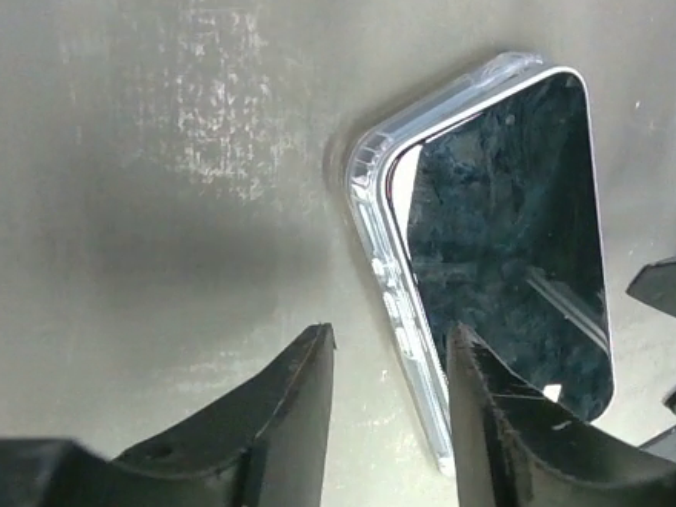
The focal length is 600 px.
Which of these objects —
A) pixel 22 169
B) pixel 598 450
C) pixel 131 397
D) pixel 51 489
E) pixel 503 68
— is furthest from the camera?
pixel 503 68

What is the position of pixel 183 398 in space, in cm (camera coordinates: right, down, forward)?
(-3.8, 3.6, 15.3)

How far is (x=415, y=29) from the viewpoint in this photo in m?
0.155

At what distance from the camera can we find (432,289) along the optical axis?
0.556ft

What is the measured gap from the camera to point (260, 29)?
0.133 m

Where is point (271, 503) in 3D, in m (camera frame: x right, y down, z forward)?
(-0.009, 0.034, 0.081)

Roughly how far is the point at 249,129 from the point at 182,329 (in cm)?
5.0

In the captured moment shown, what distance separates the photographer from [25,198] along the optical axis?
11.9 centimetres

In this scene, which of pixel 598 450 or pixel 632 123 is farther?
pixel 632 123

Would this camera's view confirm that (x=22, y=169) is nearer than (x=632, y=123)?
Yes

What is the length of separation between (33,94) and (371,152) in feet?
0.247

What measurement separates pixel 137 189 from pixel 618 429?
28.6 centimetres

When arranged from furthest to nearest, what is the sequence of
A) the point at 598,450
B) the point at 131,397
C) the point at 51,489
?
the point at 131,397 → the point at 598,450 → the point at 51,489

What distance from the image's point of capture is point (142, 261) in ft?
0.445

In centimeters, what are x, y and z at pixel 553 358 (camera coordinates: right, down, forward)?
(7.6, 3.7, 20.6)

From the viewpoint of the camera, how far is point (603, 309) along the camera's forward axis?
21.0 centimetres

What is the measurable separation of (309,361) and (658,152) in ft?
0.650

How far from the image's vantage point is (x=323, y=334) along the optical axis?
0.460ft

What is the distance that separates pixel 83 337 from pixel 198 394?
0.034 meters

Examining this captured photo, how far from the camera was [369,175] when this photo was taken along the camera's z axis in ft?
0.496

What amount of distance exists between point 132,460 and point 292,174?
8.9cm

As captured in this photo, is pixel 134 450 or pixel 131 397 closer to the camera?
pixel 134 450

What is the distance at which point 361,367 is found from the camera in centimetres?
18.5
